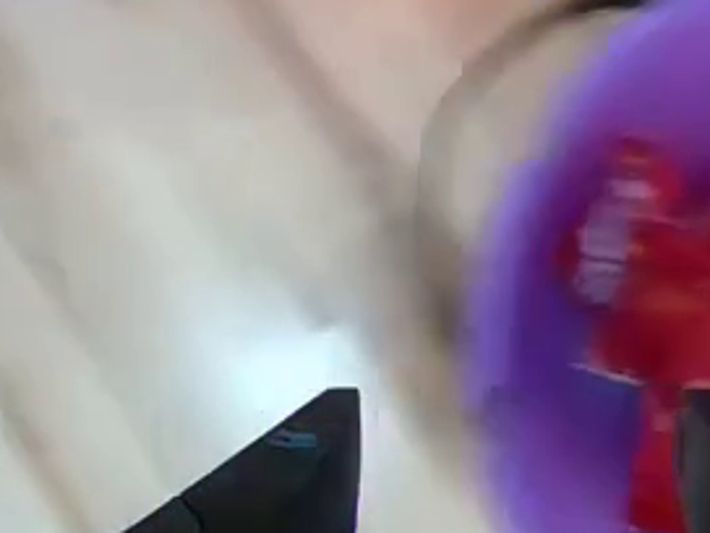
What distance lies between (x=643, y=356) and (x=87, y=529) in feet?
0.713

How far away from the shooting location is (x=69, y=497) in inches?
13.16

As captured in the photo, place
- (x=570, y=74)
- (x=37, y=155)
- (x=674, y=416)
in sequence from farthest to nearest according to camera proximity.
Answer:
(x=37, y=155), (x=570, y=74), (x=674, y=416)

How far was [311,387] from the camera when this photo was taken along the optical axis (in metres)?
0.324

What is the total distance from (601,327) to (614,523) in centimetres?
7.0

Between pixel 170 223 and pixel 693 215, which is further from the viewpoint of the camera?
pixel 170 223

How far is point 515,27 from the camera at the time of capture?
1.044 feet

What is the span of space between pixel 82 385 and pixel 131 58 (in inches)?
4.93

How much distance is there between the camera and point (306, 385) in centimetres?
32.4

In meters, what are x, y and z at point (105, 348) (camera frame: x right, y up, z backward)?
(-0.093, -0.031, -0.334)

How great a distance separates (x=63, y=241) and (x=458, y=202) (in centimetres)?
15.0

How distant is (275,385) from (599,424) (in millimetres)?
122

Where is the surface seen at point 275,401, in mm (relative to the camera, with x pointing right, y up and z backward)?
(-29, -51, -325)

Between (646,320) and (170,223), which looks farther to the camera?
(170,223)

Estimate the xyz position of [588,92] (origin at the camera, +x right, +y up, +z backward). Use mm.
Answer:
(51, 38, -182)

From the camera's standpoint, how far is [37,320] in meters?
0.338

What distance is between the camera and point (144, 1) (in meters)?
0.337

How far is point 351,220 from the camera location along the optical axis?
32.4cm

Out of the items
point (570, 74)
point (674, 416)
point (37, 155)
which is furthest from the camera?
point (37, 155)

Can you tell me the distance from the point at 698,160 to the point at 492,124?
78 millimetres

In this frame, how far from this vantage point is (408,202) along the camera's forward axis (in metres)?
0.321

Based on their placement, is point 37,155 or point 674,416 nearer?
point 674,416

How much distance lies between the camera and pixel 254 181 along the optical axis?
329mm
